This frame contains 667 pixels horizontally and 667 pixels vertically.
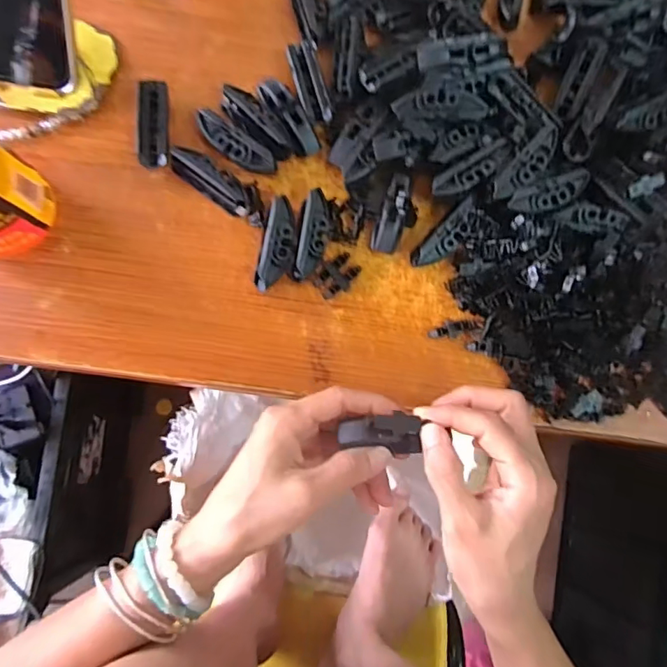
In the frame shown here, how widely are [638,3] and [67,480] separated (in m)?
0.767

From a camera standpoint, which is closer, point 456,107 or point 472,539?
point 472,539

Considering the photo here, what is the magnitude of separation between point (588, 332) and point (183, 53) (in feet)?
1.247

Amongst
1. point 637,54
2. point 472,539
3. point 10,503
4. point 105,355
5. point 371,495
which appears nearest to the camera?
point 472,539

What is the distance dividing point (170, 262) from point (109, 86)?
0.152 meters

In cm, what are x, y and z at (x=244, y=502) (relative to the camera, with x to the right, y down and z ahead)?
(-4.7, 8.9, 27.0)

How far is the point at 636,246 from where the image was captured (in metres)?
0.376

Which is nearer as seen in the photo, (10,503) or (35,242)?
(35,242)

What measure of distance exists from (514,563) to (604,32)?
0.425m

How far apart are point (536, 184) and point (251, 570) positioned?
1.329 ft

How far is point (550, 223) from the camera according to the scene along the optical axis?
371 mm

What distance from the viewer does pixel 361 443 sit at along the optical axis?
0.294 metres

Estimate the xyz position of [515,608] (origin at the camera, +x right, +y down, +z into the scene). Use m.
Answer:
(0.094, 0.143, 0.265)

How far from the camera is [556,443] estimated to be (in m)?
0.973

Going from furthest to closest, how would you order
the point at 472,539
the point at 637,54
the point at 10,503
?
1. the point at 10,503
2. the point at 637,54
3. the point at 472,539

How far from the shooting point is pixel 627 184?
0.381 m

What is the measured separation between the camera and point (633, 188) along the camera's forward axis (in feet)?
1.235

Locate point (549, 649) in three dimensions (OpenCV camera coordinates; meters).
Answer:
(0.119, 0.174, 0.281)

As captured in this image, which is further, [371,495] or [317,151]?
[317,151]

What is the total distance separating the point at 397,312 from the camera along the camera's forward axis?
38.1cm

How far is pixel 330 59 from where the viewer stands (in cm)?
40.3

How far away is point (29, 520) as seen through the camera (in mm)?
600

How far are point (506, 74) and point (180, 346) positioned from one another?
315 mm
